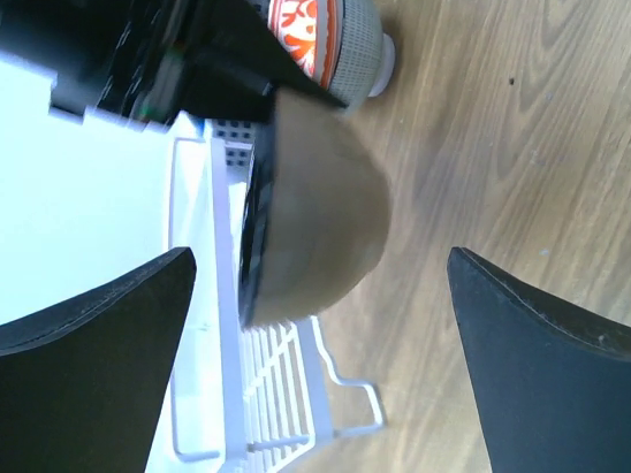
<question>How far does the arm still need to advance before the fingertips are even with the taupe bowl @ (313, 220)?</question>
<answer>0.8 inches</answer>
